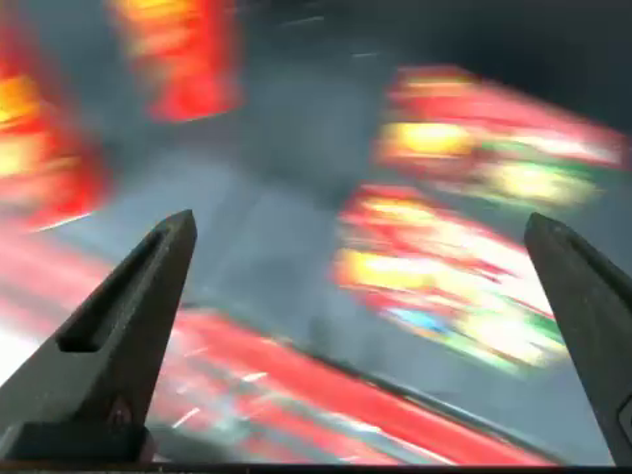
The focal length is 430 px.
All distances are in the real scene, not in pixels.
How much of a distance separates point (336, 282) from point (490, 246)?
0.130 m

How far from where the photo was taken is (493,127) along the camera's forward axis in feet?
1.291

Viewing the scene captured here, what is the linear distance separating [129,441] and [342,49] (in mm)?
486

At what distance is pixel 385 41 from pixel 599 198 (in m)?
0.277

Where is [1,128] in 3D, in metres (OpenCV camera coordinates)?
(-0.197, -0.068, 0.276)

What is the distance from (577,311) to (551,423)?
0.296m

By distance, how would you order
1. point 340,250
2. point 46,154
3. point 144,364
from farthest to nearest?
1. point 340,250
2. point 46,154
3. point 144,364

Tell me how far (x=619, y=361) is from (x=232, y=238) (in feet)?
1.100

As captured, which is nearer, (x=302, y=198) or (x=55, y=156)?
(x=55, y=156)

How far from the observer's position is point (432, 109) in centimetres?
39.8

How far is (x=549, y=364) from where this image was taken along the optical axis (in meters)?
0.350

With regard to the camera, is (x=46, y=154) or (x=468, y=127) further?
(x=468, y=127)

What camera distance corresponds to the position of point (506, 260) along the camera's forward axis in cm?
31.6

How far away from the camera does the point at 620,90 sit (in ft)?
1.327

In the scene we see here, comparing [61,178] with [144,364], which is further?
[61,178]

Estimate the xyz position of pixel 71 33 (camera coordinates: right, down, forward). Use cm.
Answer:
(-26.3, -22.0, 47.1)

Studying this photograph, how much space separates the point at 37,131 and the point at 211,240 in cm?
14.9

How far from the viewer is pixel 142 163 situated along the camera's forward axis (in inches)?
16.02

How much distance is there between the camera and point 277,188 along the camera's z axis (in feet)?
1.359

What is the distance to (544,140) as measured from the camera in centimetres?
38.8

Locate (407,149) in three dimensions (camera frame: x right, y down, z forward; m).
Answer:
(0.093, -0.090, 0.436)

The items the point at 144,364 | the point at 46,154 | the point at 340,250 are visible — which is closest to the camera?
the point at 144,364

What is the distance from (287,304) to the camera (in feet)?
1.188
